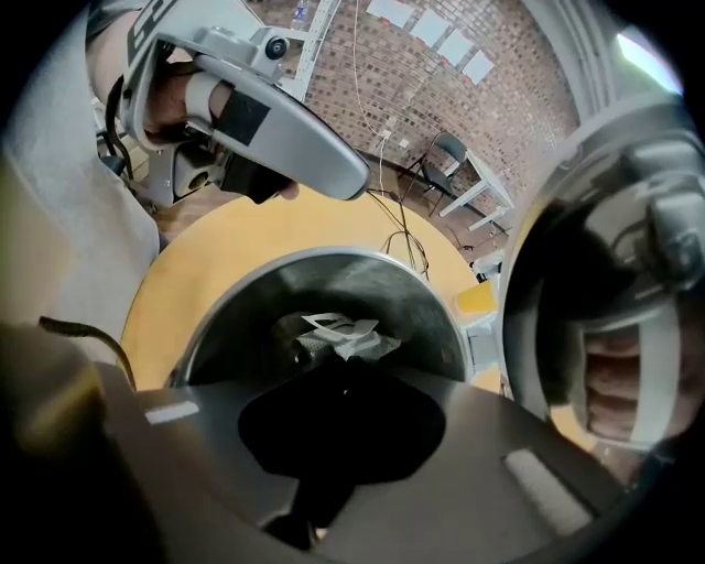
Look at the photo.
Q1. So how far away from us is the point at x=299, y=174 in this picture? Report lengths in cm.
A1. About 7.2 cm.

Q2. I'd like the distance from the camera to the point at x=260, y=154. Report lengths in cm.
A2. About 6.0 cm.

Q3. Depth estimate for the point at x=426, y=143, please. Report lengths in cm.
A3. About 152.5 cm.

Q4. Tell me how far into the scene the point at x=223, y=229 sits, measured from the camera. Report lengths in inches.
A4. About 10.4 in.

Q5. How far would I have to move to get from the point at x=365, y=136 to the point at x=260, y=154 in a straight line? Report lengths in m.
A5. About 2.052 m.

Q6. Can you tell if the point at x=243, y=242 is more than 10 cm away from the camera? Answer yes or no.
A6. Yes.

